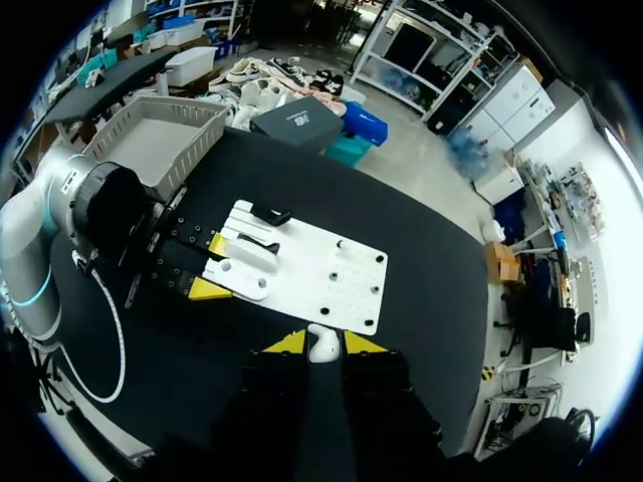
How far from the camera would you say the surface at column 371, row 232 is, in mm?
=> 418 mm
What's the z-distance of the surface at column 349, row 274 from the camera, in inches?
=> 14.2 in
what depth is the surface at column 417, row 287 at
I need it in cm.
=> 40.8 cm
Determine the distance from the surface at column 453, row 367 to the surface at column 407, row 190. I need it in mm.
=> 1585 mm
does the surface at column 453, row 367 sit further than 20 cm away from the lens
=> yes
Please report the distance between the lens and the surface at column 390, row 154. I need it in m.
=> 1.803 m
